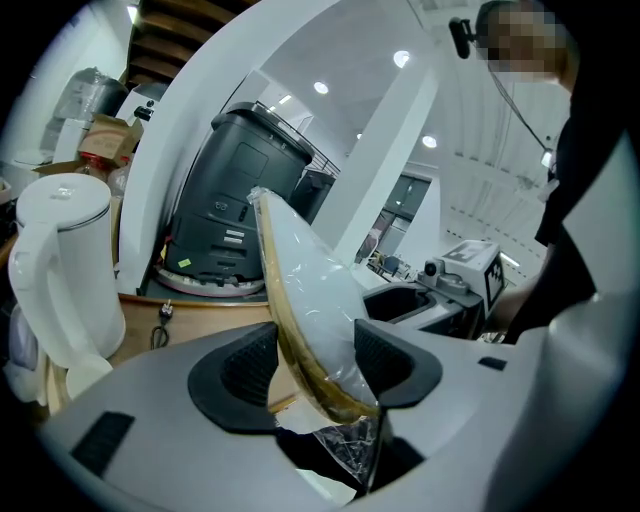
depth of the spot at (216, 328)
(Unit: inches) Approximately 11.8 in
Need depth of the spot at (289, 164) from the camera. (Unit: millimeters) Approximately 748 mm
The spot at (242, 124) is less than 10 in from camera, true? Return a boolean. False
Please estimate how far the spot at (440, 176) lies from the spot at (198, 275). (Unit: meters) Approximately 3.553 m
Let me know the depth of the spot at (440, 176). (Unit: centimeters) Approximately 212.2 cm
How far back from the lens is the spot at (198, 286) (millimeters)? Approximately 676 mm
